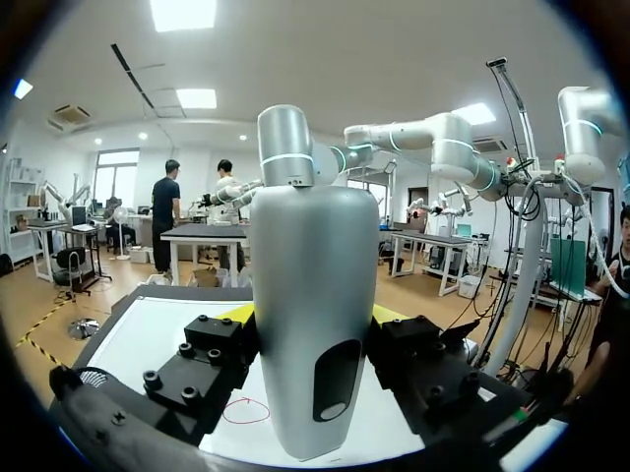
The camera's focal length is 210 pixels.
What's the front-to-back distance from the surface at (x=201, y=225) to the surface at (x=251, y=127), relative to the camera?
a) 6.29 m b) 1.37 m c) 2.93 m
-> b
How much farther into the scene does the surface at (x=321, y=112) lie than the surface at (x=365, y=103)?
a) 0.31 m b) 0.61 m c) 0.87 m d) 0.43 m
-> d
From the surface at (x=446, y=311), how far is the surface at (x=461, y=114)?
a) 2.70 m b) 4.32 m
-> a
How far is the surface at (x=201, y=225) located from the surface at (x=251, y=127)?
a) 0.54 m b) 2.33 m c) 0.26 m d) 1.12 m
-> b
